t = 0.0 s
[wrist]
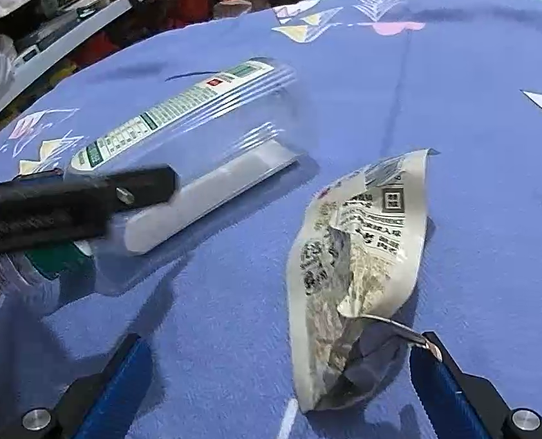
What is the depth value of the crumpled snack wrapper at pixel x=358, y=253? 13.9 cm
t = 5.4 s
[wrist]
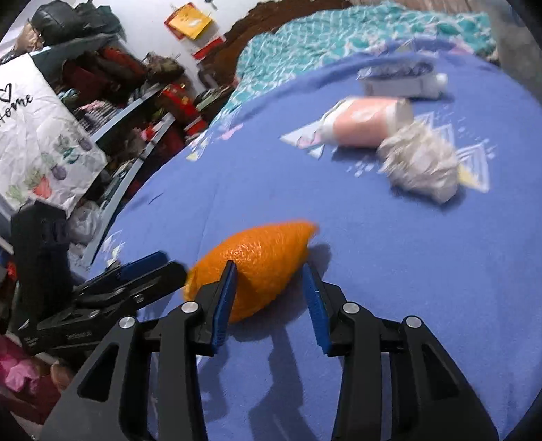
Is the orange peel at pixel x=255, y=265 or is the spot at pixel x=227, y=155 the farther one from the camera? the spot at pixel x=227, y=155
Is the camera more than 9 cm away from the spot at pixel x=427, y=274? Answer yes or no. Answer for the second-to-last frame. yes
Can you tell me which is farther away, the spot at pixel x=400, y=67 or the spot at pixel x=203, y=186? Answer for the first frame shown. the spot at pixel x=400, y=67
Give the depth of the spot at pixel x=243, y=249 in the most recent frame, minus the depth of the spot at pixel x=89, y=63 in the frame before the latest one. -103.2 cm
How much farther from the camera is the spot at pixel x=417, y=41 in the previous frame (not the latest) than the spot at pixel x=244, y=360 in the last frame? 23.2 cm
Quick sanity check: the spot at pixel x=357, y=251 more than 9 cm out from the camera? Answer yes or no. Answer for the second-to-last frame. yes
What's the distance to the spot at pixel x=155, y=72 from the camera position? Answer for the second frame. 144.1 cm
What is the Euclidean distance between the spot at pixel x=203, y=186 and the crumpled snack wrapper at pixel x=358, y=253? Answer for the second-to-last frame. 10.7 cm
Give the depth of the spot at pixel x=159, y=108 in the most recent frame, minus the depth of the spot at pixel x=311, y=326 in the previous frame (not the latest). 157.0 cm
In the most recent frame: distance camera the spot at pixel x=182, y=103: 174.6 cm
